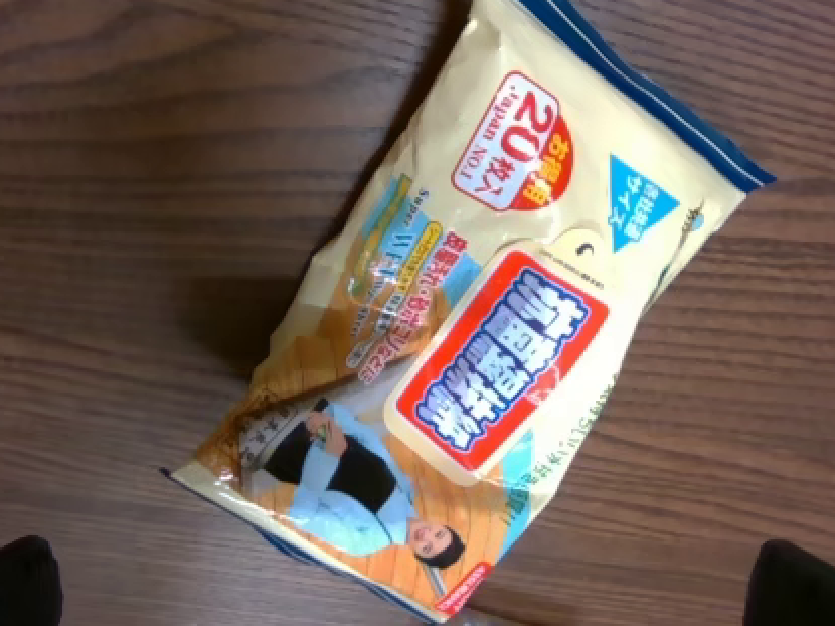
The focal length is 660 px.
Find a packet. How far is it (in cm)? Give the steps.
Pixel: (558, 184)
Edge pixels: (311, 562), (631, 71)
Size in pixels = sqrt((631 - 311)^2 + (562 - 71)^2) = 586 px
Physical size: about 19.8 cm
Depth = focal length * physical size / size in pixels = 660 * 19.8 / 586 = 22.3 cm
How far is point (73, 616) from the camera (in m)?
0.296
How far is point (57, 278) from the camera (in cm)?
24.2
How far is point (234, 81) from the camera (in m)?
0.224
